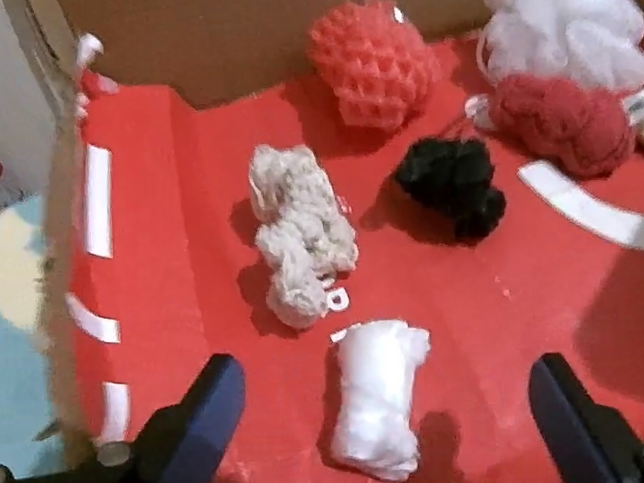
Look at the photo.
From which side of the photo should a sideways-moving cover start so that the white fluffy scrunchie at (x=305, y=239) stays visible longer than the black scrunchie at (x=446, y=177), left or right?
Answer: Right
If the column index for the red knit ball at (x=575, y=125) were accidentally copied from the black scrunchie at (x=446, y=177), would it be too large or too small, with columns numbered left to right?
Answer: Too small
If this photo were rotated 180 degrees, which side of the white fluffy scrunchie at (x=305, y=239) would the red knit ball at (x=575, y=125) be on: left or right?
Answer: Left
